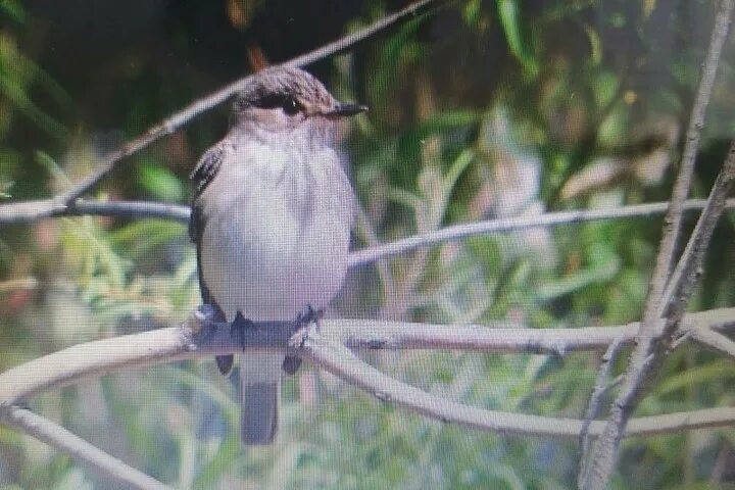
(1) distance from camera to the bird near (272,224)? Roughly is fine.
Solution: About 423 mm.
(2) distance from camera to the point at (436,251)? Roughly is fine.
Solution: About 434 mm.
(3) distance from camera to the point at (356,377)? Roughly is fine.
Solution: About 434 mm.
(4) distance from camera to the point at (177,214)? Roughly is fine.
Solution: About 430 mm.
